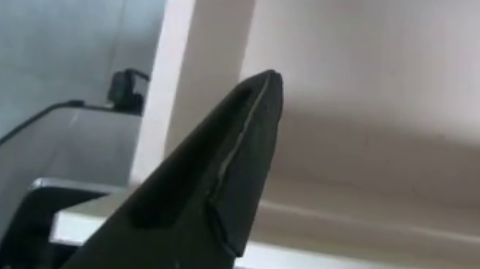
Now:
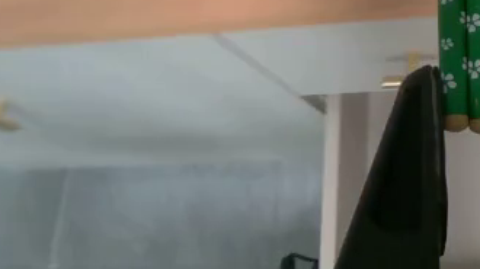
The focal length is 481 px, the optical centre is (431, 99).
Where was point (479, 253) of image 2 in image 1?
[398, 119]
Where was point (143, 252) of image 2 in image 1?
out of view
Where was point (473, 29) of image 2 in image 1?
moved
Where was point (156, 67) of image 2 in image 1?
out of view
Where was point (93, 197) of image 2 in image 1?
out of view
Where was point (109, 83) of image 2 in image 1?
out of view
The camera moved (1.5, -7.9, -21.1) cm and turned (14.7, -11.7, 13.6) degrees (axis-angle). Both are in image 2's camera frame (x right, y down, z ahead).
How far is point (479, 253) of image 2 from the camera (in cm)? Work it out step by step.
Same point in image 1: (398, 119)
Lens distortion: small
With the camera's turn undone = (398, 119) rotated by (-14.7, 11.7, -13.6) degrees = (518, 242)
Parallax in x = 518 − 479 = 39 px
Pixels from centre = 518 − 431 = 87 px
Depth = (focal length × move right − pixels from centre × move ahead) / parallax = (481 × 1.5 − 87 × (-21.1)) / 39 = (721.5 − (-1835.7)) / 39 = 2557.2 / 39 = 65.6 cm
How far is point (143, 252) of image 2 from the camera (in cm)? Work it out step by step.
Same point in image 1: out of view, so can't triangulate
Estimated depth ≈ 107.8 cm
